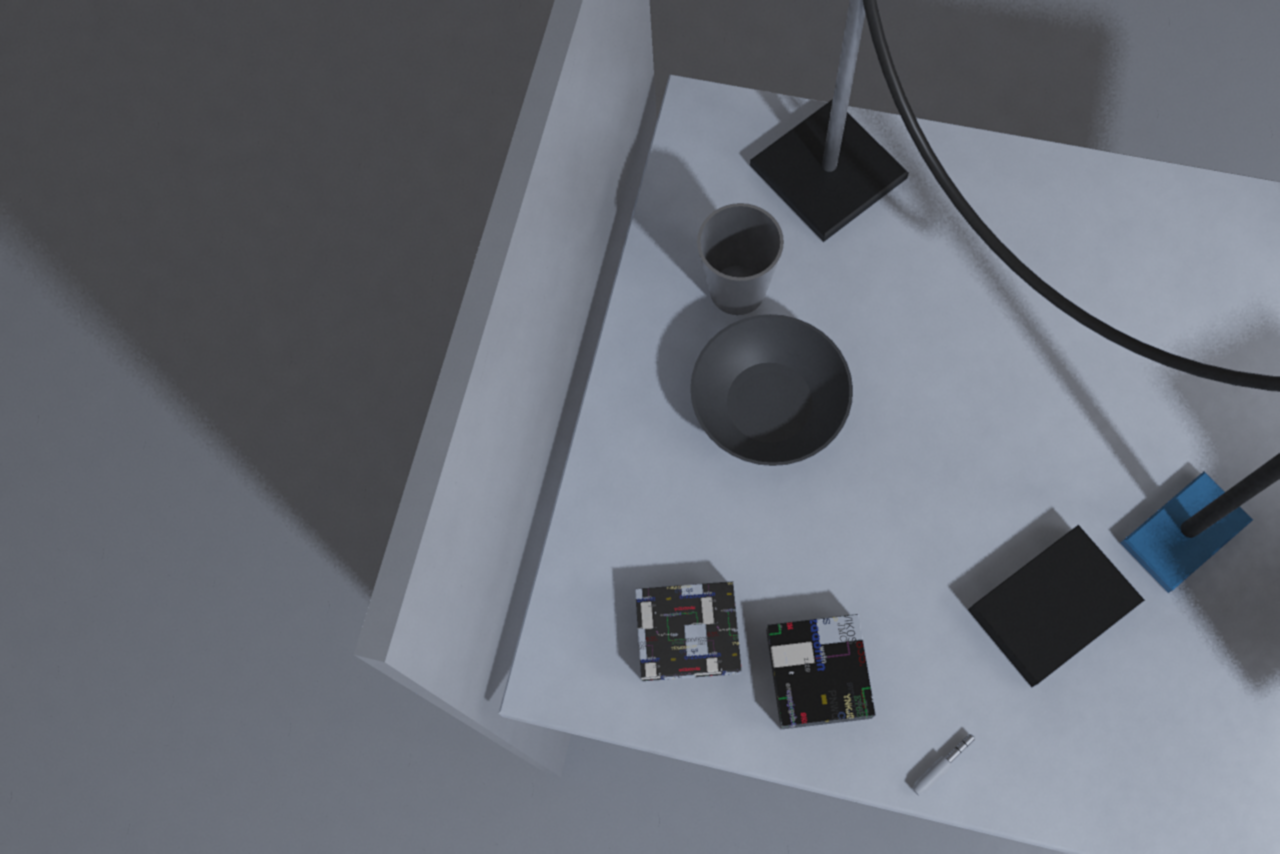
Grasp planning: width of the box at pixel 820,671 in inches?
~3.0 in
I want to know how far the box at pixel 820,671 is from the camera. Use inches.
~41.1 in
